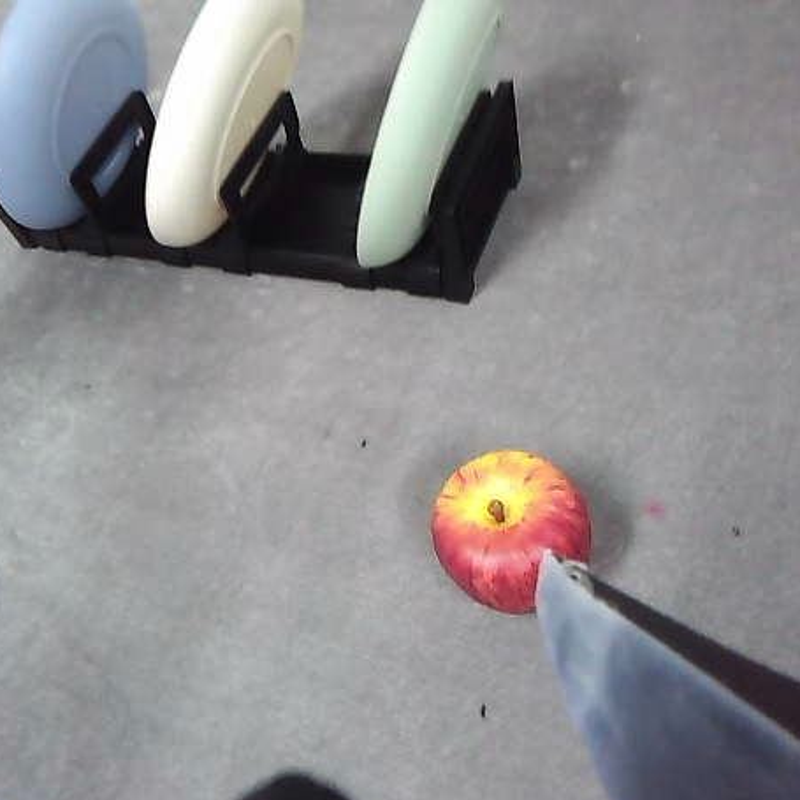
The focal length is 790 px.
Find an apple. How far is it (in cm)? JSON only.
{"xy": [507, 509], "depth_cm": 36.1}
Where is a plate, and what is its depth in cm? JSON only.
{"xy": [69, 60], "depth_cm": 53.0}
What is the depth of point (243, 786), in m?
0.387
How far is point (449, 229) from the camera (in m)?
0.461
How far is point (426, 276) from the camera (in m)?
0.507
